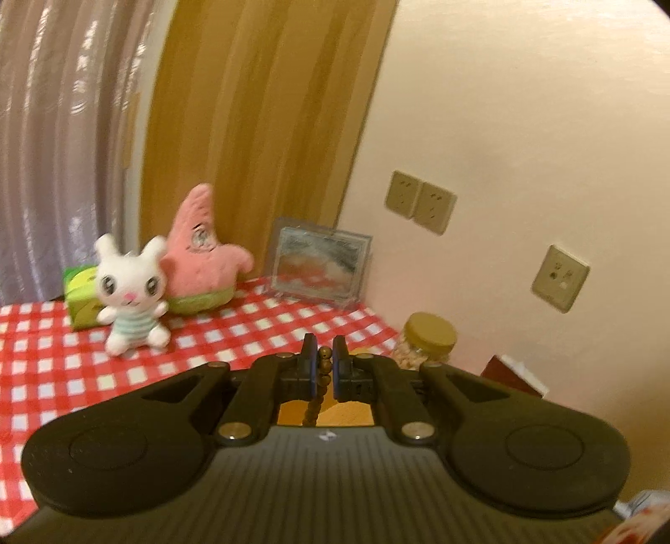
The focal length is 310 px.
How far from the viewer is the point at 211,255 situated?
54.2cm

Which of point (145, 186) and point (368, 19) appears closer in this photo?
point (145, 186)

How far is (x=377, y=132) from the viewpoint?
2.307 feet

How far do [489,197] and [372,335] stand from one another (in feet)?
1.231

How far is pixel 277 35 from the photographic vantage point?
0.486 meters

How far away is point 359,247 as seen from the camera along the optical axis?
2.303 feet

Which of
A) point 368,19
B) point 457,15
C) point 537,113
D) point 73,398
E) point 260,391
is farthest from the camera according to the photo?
point 368,19

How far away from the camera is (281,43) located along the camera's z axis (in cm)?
50.0

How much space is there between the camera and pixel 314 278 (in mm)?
704

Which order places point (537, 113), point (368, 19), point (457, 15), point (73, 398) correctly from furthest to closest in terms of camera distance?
point (368, 19), point (457, 15), point (537, 113), point (73, 398)

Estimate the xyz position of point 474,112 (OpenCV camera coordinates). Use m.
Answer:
(0.284, -0.294, 0.503)

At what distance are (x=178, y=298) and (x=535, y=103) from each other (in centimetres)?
72.4

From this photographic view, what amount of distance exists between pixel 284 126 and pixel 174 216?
0.956 feet

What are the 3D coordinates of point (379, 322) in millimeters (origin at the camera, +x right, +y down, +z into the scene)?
(123, 133, 719)

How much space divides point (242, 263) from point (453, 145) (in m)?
0.488

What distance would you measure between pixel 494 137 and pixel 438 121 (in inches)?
5.30

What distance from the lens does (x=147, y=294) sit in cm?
42.6

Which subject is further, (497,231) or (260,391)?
(497,231)

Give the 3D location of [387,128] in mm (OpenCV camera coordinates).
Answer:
(143, -320, 676)

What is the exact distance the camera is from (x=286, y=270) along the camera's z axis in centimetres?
69.0

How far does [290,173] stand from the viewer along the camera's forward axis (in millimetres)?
676

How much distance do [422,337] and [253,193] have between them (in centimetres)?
44.5

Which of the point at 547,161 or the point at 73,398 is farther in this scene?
the point at 547,161
